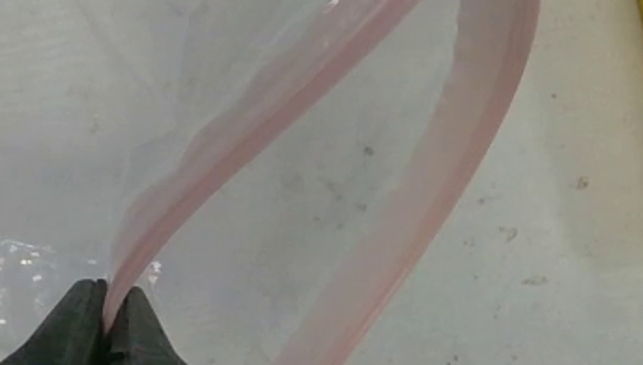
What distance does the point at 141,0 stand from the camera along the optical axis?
30.3 cm

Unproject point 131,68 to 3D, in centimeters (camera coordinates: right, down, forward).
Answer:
(-7.3, -4.4, 30.4)

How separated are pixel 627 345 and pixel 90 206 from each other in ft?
0.783

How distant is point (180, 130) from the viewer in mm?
312

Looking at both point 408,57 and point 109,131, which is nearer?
point 109,131

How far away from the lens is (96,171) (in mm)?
303

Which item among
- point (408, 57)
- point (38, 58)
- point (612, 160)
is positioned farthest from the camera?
point (612, 160)

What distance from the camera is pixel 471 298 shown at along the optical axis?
357 millimetres

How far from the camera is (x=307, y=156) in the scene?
0.329 metres

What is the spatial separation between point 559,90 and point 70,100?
7.86 inches

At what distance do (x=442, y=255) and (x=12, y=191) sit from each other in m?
0.177

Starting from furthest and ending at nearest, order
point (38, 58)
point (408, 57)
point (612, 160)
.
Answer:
point (612, 160)
point (408, 57)
point (38, 58)

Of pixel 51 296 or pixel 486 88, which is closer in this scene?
pixel 51 296

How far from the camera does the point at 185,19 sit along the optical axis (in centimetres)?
30.9

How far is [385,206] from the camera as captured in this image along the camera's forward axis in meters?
0.341

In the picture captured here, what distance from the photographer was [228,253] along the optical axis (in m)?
0.323

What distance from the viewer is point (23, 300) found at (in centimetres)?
29.6

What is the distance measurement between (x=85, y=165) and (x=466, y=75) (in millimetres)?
157

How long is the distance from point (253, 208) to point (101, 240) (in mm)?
61

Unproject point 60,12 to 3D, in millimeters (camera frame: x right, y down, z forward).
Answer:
(-98, -64, 293)

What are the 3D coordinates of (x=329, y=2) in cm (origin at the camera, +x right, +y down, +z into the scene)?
(0.2, -7.0, 32.9)

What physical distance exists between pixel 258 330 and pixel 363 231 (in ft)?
0.191
